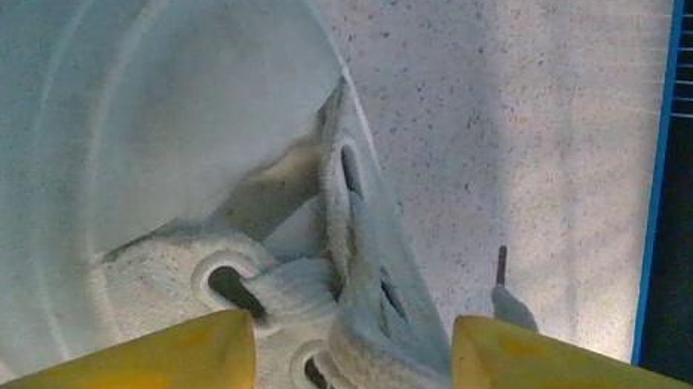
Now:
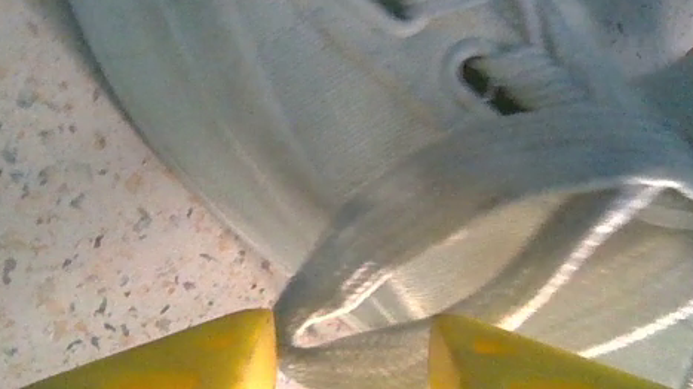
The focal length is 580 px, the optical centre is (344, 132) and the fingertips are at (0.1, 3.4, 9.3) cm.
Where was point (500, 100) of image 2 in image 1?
out of view
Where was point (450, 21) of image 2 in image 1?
[301, 330]
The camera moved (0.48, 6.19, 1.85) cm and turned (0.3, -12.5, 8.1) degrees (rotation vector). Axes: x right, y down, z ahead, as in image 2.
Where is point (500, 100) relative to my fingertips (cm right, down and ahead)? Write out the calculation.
Match in image 1: out of view, so can't triangulate
Estimated depth ≈ 10.7 cm
Right of the camera = (x − centre x) × depth / focal length = (500 − 344) × 10.7 / 580 = 2.9 cm
Down from the camera = (y − centre y) × depth / focal length = (100 − 132) × 10.7 / 580 = -0.6 cm
Offset = (right, down, depth) − fingertips = (2.9, -0.6, 10.7) − (0.1, 3.4, 9.3) = (2.8, -4.0, 1.4) cm
Between the fingers? no
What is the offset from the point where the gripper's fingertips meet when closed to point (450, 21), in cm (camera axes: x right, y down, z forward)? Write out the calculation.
Match in image 1: (301, 330)
Lens distortion: small
Without the rotation = (301, 330) rotated by (-0.3, 12.5, -8.1) degrees = (457, 331)
Parallax in y = 331 − 21 = 310 px
Pixels from centre = 331 − 132 = 199 px
Depth = (focal length × move down − pixels from centre × move ahead) / parallax = (580 × 6.19 − 199 × 1.85) / 310 = (3590.2 − 368.15) / 310 = 3222.05 / 310 = 10.4 cm
Right of the camera = (x − centre x) × depth / focal length = (450 − 344) × 10.4 / 580 = 1.9 cm
Down from the camera = (y − centre y) × depth / focal length = (21 − 132) × 10.4 / 580 = -2.0 cm
Offset = (right, down, depth) − fingertips = (1.9, -2.0, 10.4) − (0.1, 3.4, 9.3) = (1.8, -5.4, 1.1) cm
Between the fingers? no
